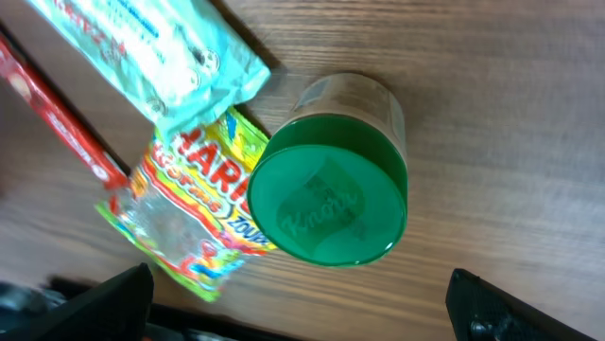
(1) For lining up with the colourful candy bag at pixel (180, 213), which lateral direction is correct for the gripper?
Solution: left
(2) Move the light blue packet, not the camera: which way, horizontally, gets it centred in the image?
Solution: right
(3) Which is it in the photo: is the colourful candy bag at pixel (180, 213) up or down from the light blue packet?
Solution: down
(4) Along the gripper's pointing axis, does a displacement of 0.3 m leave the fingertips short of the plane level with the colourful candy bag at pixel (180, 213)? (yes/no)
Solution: no
